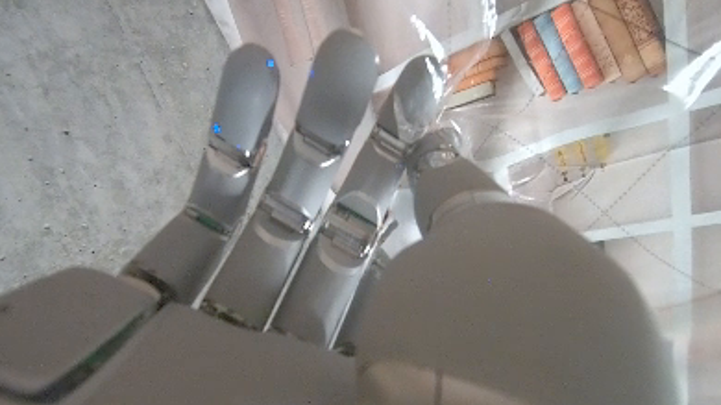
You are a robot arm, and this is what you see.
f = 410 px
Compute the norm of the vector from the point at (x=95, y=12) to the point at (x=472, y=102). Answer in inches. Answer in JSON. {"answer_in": 17.9}
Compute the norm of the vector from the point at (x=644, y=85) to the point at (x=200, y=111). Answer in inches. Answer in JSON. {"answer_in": 21.1}
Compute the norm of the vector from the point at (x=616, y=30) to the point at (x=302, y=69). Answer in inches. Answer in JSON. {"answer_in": 15.6}
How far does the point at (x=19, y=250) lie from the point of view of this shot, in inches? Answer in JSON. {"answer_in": 12.8}
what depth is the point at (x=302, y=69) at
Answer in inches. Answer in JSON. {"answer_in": 24.6}
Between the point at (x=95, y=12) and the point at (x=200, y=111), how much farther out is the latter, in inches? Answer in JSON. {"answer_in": 4.1}
